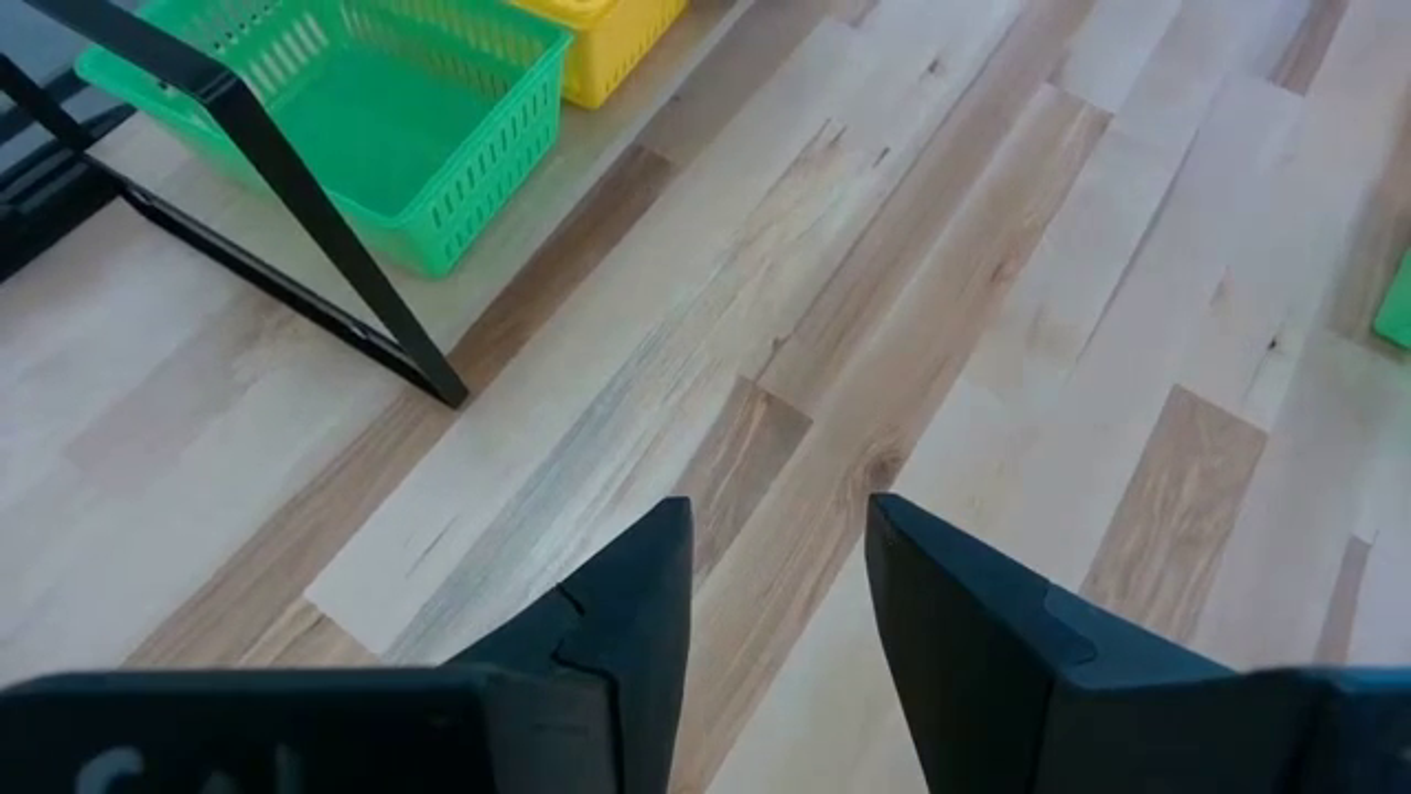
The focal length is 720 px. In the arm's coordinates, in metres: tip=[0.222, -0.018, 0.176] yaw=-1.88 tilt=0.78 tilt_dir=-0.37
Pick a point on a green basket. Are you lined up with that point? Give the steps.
Green basket: pixel (408, 87)
Going straight down, the gripper lands at: (708, 654)
Gap right in the picture ≈ -0.153 m
Gap up in the picture ≈ 0.263 m
Picture right, in the arm's axes = (cos(yaw), sin(yaw)) = (cos(-1.88), sin(-1.88)) = (-0.304, -0.953)
Picture up, in the arm's axes = (-sin(yaw), cos(yaw)) = (0.953, -0.304)
Move = gap right × picture right + gap up × picture up = -0.153 × (-0.304, -0.953) + 0.263 × (0.953, -0.304) = (0.297, 0.066) m
New position = tip + move = (0.222, -0.018) + (0.297, 0.066) = (0.519, 0.048) m
Length of the move = √(0.297² + 0.066²) = 0.304 m
Lined up (within 0.02 m)? 0.304 ≥ 0.02, so no
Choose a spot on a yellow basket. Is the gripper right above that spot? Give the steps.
Yellow basket: pixel (600, 62)
Going straight down, the gripper lands at: (708, 654)
Gap right in the picture ≈ -0.053 m
Gap up in the picture ≈ 0.240 m
Picture right, in the arm's axes = (cos(yaw), sin(yaw)) = (cos(-1.88), sin(-1.88)) = (-0.304, -0.953)
Picture up, in the arm's axes = (-sin(yaw), cos(yaw)) = (0.953, -0.304)
Move = gap right × picture right + gap up × picture up = -0.053 × (-0.304, -0.953) + 0.240 × (0.953, -0.304) = (0.245, -0.022) m
New position = tip + move = (0.222, -0.018) + (0.245, -0.022) = (0.467, -0.040) m
Length of the move = √(0.245² + (-0.022)²) = 0.246 m
Lined up (within 0.02 m)? 0.246 ≥ 0.02, so no
